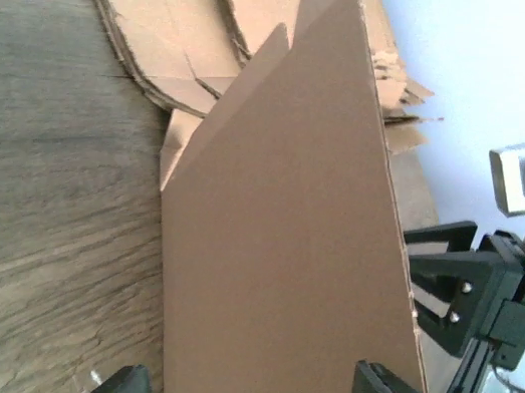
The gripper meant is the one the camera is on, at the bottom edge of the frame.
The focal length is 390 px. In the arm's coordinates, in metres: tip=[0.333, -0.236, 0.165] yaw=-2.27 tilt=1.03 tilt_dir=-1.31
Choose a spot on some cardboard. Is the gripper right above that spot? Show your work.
Cardboard: at (287, 286)
Spot straight below the gripper: (45, 387)
Error right in the picture ≈ 0.031 m
Error up in the picture ≈ 0.033 m
Picture right, in the arm's axes = (cos(yaw), sin(yaw)) = (cos(-2.27), sin(-2.27)) = (-0.644, -0.765)
Picture up, in the arm's axes = (-sin(yaw), cos(yaw)) = (0.765, -0.644)
Move = error right · picture right + error up · picture up = 0.031 · (-0.644, -0.765) + 0.033 · (0.765, -0.644) = (0.005, -0.045) m
New position = tip + move = (0.333, -0.236) + (0.005, -0.045) = (0.338, -0.281) m
Length of the move = √(0.005² + (-0.045)²) = 0.045 m
Lined up (within 0.02 m)? 0.045 ≥ 0.02, so no
